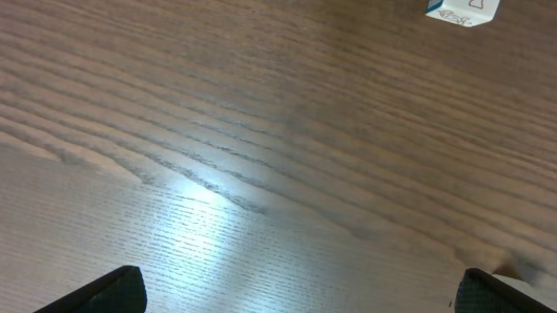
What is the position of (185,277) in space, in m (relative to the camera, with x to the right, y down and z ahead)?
(-0.074, 0.097, 0.275)

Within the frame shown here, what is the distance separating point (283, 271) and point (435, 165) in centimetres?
14.0

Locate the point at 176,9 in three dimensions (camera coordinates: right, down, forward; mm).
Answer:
(-66, -95, 227)

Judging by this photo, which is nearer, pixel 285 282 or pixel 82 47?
pixel 82 47

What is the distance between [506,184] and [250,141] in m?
0.186

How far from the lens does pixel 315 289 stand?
0.268 meters

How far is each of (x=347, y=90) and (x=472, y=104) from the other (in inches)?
3.37

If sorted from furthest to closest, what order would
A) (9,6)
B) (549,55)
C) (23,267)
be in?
(23,267) > (9,6) > (549,55)

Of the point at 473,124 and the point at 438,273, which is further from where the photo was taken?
the point at 438,273

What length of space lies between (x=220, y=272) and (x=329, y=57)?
18.3 cm

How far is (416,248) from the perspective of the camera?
9.95 inches

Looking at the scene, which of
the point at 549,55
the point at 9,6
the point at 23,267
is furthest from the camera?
the point at 23,267

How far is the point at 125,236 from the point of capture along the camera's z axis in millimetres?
271

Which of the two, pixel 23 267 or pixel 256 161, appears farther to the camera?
pixel 23 267

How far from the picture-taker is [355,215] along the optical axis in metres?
0.251

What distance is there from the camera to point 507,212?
24.0cm

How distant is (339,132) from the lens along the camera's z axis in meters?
0.237

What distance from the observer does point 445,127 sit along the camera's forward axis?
230 mm

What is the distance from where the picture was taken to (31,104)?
250 mm

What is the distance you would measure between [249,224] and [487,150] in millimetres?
179

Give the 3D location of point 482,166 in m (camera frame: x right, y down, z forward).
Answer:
(0.146, 0.007, 0.234)

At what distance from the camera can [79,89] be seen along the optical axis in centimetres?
24.5

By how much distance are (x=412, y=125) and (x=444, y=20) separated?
0.069m
